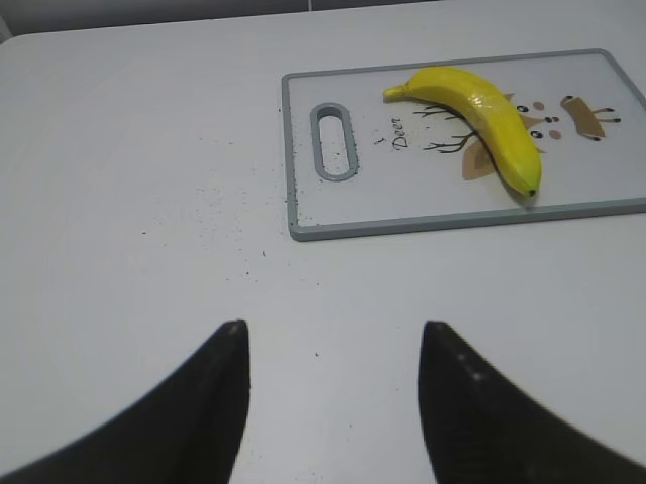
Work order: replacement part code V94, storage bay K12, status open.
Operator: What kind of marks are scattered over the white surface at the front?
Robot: It has small dark specks scattered across it.
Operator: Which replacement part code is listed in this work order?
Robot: Part code V94
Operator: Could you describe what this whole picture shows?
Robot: A yellow banana lies on a grey-rimmed cutting board with a handle slot, on a white surface dotted with small dark specks. Two dark gripper fingers reach in from the bottom of the view.
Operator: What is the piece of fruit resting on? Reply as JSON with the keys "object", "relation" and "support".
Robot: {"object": "banana", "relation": "on", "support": "cutting board"}
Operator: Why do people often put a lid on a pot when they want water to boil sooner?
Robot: A lid traps heat and steam, so the water warms up faster.
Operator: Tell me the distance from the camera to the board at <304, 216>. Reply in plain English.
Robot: It's 412 mm away.
